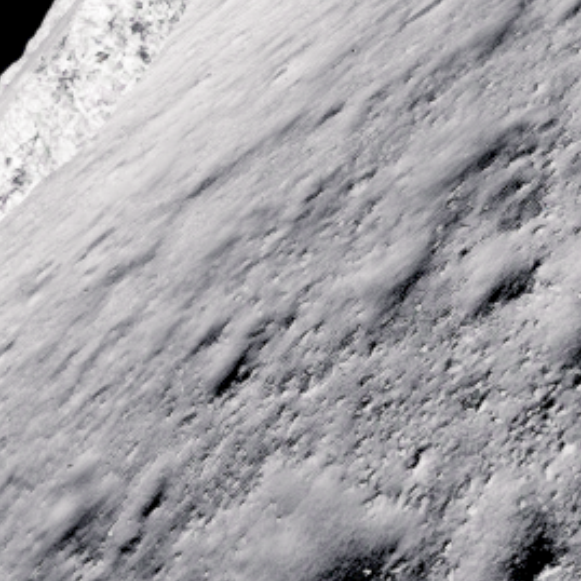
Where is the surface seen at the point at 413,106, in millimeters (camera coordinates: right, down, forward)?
(1596, -2402, 8625)

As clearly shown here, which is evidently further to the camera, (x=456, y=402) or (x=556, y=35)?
(x=556, y=35)

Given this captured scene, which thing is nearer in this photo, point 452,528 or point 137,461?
point 452,528

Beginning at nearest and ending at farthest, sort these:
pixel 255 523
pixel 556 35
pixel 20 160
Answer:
pixel 255 523 < pixel 556 35 < pixel 20 160

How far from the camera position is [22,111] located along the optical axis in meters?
20.3

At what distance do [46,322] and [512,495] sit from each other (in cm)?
1133

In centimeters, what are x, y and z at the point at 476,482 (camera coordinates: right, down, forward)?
(113, 112, 444)

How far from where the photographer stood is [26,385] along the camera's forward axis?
12330 mm

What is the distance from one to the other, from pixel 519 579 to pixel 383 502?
1.17 meters

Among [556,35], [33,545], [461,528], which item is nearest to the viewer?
[461,528]

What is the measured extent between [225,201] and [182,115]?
19.3ft

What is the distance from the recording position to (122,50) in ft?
65.1

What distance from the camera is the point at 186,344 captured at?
8817 mm

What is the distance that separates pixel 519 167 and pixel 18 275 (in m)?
14.1

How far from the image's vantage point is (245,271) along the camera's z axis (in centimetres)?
896

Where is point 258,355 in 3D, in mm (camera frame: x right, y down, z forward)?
(-328, 607, 7405)

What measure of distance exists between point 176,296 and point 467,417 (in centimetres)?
599

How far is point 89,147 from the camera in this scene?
773 inches

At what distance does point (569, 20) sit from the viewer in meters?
7.26

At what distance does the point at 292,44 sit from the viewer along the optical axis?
46.0ft

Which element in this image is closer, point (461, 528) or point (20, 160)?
point (461, 528)

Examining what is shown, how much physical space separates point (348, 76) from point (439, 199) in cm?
487

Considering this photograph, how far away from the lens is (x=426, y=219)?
675 cm
